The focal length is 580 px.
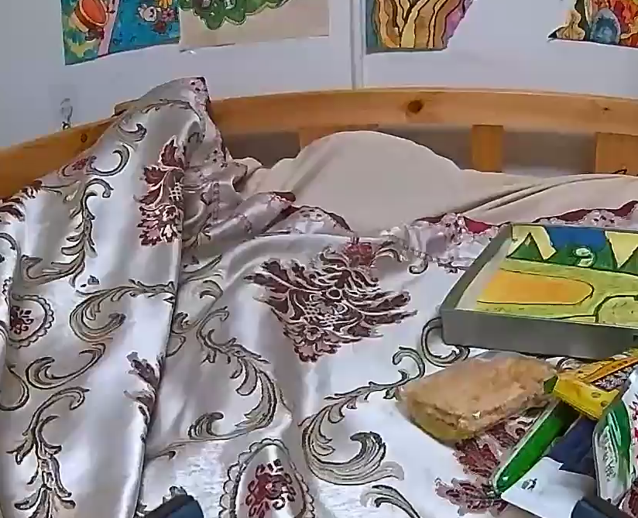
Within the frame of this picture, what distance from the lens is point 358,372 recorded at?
1.523 feet

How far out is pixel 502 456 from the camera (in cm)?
35.0

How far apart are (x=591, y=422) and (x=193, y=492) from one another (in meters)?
0.248

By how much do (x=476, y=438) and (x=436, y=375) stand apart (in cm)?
6.3

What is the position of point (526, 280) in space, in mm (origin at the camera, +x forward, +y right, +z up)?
(595, 224, -20)

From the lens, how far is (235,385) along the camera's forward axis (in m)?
0.405

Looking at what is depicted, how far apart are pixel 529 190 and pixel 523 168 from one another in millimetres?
102

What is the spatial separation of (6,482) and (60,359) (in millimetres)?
132

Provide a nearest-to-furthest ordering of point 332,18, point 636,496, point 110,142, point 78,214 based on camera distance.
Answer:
point 636,496
point 78,214
point 110,142
point 332,18

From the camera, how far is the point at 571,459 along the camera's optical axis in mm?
288

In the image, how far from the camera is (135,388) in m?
0.383

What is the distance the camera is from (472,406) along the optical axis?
357mm

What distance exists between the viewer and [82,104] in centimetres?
99.4

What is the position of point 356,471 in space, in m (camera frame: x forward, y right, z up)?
(0.346, 0.023, -0.134)

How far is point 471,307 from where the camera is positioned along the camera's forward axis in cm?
55.3

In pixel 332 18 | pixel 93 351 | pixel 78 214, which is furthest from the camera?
pixel 332 18

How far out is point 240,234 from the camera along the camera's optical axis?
65.7cm

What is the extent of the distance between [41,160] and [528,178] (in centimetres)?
64.5

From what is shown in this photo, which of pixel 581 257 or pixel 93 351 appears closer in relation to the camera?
pixel 93 351

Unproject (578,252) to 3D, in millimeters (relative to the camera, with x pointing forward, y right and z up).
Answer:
(624, 300, 16)

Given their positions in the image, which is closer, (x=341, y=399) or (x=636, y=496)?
(x=636, y=496)

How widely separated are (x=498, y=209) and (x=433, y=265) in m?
0.138

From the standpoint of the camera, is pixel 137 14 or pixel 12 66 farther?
pixel 12 66
